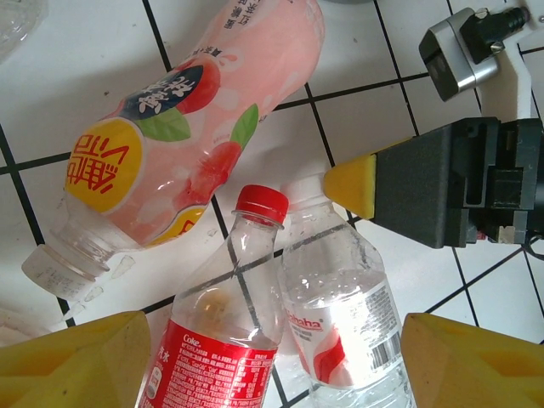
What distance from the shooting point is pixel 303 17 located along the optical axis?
7.22 inches

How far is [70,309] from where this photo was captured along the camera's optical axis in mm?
184

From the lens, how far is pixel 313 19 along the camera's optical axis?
0.618 ft

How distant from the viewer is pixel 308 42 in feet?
0.619

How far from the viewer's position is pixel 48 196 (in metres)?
0.185

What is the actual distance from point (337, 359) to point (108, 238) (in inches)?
5.29

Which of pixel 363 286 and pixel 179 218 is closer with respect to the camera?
pixel 179 218

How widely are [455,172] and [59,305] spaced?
0.219 meters

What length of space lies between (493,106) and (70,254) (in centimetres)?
23.3

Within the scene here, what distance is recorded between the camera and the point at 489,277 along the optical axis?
0.327m

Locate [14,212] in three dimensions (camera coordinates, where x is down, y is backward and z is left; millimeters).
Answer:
(3, -178, 137)

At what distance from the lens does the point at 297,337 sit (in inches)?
7.80

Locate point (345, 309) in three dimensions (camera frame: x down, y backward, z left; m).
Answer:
(0.057, -0.184, -0.041)

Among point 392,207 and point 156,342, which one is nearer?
point 392,207

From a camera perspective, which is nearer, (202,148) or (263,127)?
(202,148)

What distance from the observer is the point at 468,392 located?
2.51 inches

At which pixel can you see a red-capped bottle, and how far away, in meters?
(246, 280), 0.183 meters

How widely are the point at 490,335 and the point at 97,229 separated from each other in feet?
0.493
